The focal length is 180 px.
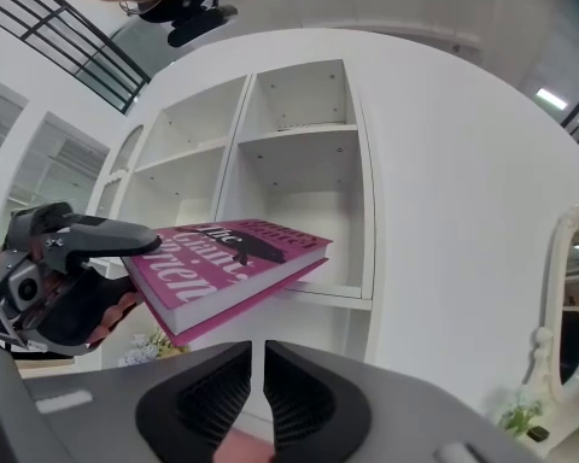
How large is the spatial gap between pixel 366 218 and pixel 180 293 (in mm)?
261

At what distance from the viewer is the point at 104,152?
1307 mm

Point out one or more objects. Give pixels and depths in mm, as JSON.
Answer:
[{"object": "book", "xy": [229, 258], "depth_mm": 144}]

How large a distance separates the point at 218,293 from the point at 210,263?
3.4cm

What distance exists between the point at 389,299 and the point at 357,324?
17.2 cm

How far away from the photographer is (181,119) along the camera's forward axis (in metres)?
0.631

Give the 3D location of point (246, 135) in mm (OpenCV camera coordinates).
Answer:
(-100, -240, 424)

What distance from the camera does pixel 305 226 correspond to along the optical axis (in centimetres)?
54.4

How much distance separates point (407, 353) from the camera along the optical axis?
377mm

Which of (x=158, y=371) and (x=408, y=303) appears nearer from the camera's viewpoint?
(x=158, y=371)

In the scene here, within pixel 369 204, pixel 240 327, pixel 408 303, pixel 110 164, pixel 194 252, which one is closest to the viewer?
pixel 194 252

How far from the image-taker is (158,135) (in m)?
0.567

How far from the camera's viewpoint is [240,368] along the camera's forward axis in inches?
3.27

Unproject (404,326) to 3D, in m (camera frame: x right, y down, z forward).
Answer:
(0.306, 0.233, 0.403)

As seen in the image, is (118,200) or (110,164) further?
(110,164)

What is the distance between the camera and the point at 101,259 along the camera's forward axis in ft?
1.303

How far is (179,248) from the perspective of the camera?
0.462 feet

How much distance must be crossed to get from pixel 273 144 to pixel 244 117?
0.395 ft
